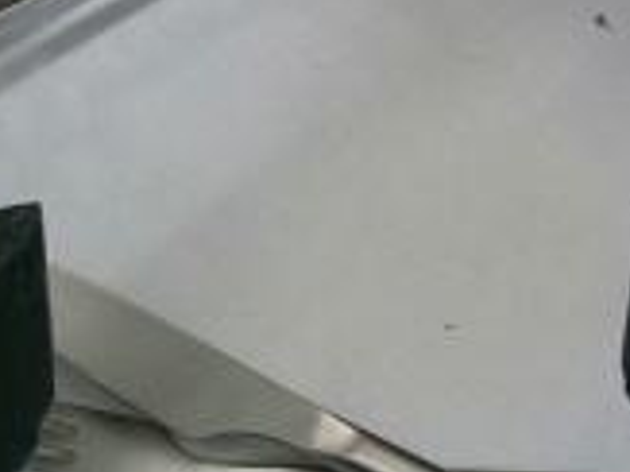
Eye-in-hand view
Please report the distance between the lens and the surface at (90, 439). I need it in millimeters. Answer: about 191 mm
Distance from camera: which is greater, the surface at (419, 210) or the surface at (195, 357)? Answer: the surface at (419, 210)
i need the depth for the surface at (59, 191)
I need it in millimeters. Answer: about 221 mm
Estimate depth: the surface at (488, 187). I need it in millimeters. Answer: about 264 mm
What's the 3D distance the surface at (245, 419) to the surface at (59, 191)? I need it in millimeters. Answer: about 78 mm
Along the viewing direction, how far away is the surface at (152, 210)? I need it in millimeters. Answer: about 226 mm
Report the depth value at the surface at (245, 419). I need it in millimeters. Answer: about 202 mm
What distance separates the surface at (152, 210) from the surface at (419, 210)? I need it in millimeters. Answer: about 79 mm
